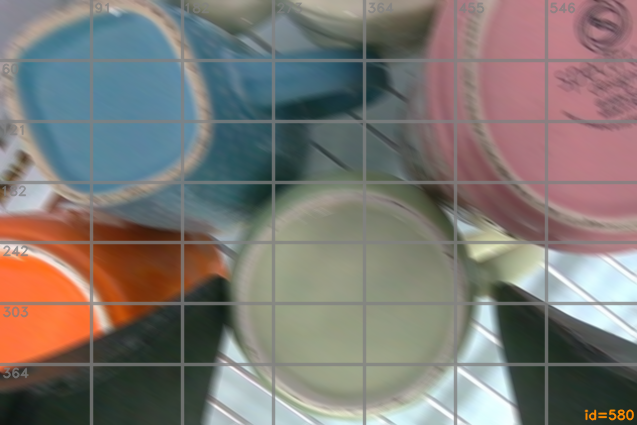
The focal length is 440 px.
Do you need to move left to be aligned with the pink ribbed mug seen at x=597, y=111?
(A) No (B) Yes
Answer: (A) No
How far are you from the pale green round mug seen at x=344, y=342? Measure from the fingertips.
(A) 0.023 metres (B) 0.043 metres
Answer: (A) 0.023 metres
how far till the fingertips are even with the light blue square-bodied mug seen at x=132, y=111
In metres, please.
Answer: 0.015 metres
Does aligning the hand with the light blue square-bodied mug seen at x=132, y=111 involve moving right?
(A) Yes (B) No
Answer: (B) No
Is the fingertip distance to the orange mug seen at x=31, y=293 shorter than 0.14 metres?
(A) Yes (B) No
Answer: (A) Yes
